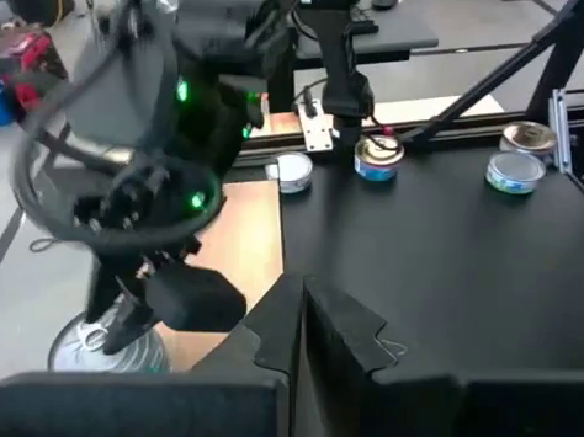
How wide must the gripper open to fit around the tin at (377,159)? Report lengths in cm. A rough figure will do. Maybe 8 cm.
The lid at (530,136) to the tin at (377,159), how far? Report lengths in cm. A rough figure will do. Around 28 cm, point to point.
